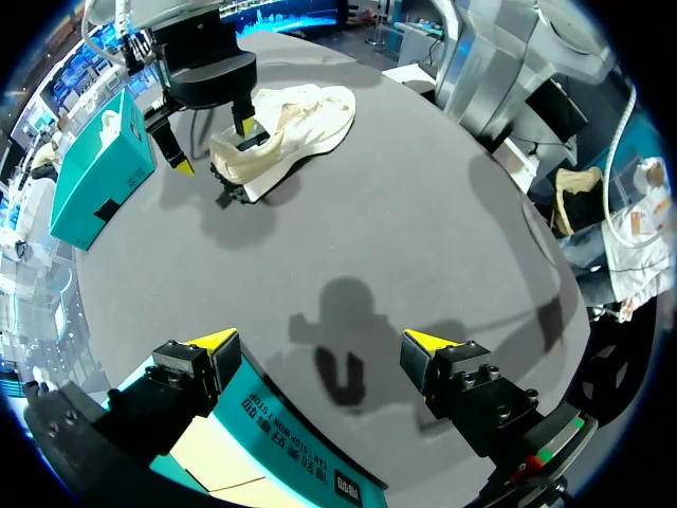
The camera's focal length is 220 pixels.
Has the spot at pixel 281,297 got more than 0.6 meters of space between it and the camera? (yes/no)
no
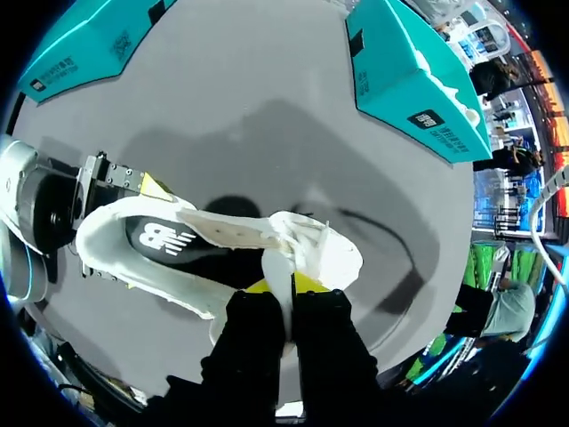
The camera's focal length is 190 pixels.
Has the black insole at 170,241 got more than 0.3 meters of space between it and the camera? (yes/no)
no
